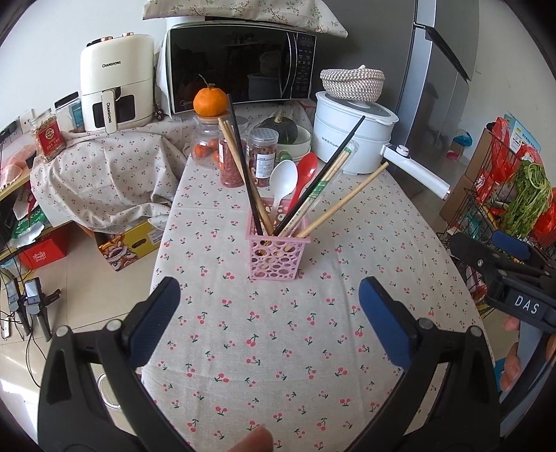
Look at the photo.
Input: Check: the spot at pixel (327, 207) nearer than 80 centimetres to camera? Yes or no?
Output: Yes
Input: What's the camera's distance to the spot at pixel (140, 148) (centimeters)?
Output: 47.7 centimetres
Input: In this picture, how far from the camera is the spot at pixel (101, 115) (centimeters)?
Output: 39.6 centimetres
